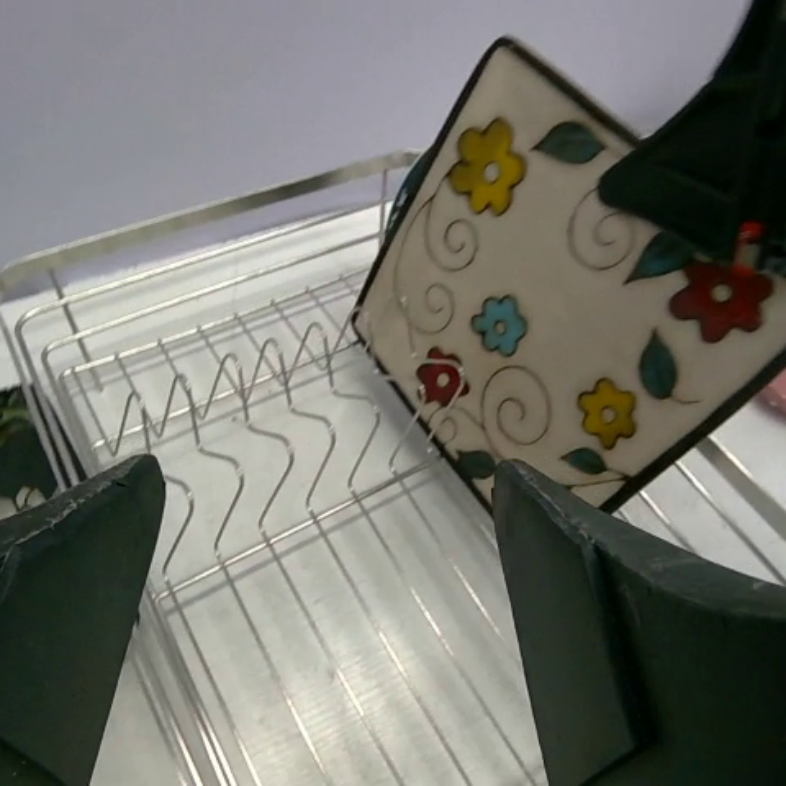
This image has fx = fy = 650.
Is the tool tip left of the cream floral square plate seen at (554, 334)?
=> yes
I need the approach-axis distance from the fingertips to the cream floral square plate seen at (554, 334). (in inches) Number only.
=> 6.5
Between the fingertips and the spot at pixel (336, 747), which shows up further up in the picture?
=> the fingertips
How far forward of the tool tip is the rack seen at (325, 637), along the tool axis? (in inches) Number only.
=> 1.9
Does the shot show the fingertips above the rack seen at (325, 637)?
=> yes
